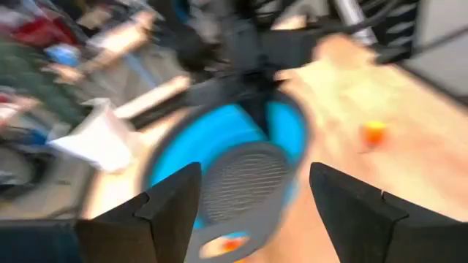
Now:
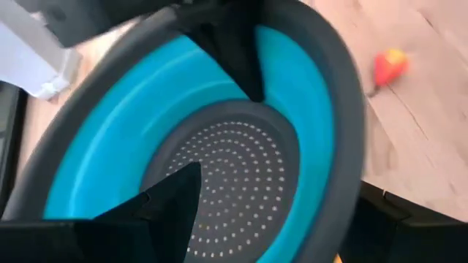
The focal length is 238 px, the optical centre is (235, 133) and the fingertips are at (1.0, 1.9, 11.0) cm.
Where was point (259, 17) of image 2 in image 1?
[269, 98]
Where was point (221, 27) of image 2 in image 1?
[253, 100]
